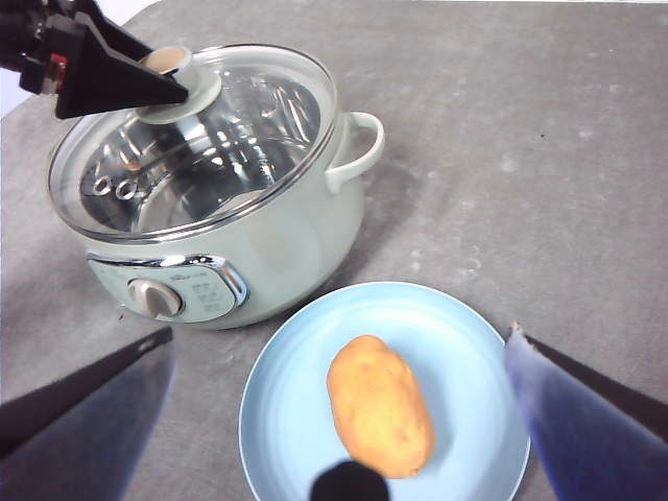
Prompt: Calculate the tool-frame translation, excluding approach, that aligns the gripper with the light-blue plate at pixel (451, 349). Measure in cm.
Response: It's 8.5 cm right and 13.1 cm down in the gripper's frame.

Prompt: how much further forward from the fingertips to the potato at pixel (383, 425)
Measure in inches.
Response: The potato at pixel (383, 425): 4.4 in.

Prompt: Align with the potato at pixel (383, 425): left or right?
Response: Hmm, right.

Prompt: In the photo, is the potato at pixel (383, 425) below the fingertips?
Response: Yes.

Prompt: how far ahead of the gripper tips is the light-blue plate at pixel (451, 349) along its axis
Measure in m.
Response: Around 0.195 m forward.

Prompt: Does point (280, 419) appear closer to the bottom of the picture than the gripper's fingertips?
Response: Yes.

